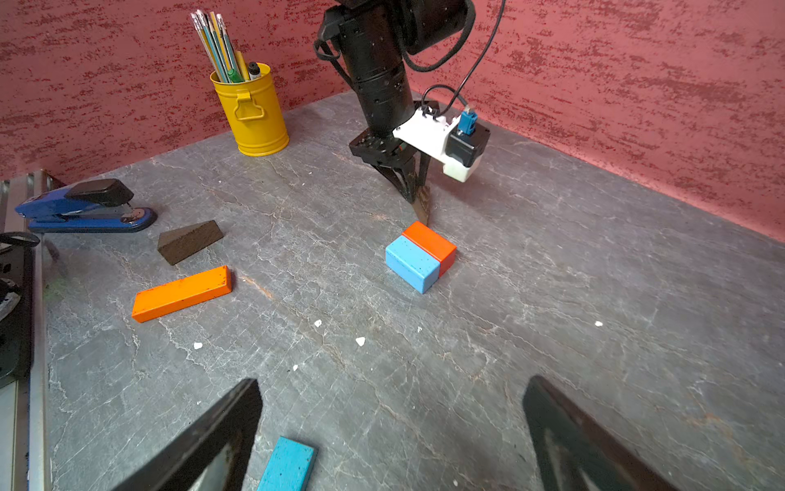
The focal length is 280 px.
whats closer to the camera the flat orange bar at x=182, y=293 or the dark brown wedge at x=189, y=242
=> The flat orange bar, I think.
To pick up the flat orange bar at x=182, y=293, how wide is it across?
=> Probably around 3.1 cm.
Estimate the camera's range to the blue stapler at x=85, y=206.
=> Roughly 35.4 cm.
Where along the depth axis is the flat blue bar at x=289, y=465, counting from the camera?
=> Looks like 19.7 cm.
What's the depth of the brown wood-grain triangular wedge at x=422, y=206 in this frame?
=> 37.7 cm, roughly.
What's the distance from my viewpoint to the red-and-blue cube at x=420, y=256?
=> Its depth is about 30.2 cm.
